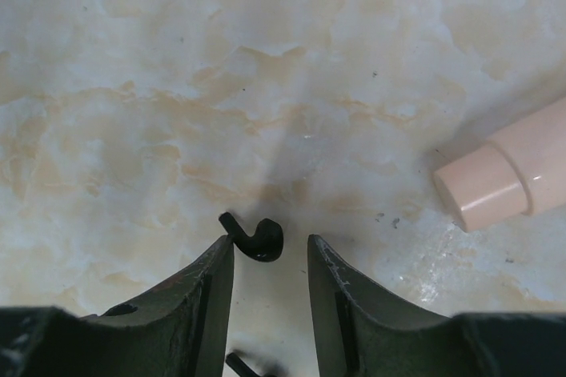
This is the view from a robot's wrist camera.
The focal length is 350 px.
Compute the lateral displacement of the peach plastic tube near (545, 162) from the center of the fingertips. 8.6 centimetres to the right
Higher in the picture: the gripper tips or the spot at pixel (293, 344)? the gripper tips
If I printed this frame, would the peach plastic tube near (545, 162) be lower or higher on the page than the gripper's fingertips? higher
